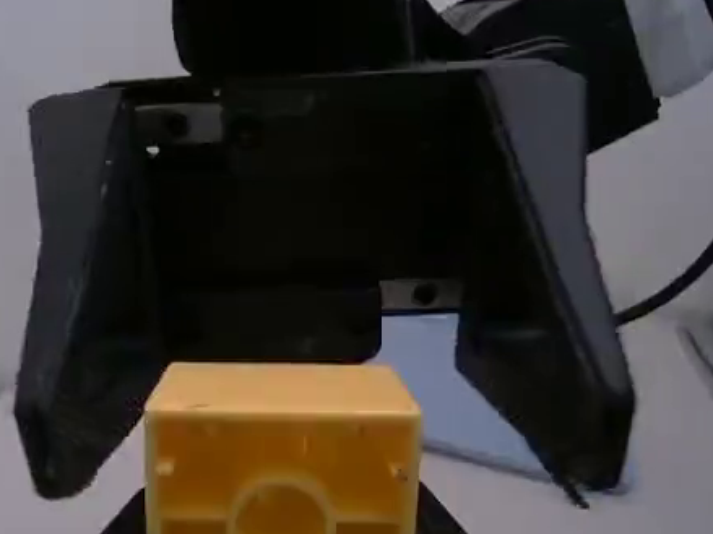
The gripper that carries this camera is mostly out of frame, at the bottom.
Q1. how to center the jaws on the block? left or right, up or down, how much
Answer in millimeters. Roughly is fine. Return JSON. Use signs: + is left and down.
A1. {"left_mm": 0, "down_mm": -15}

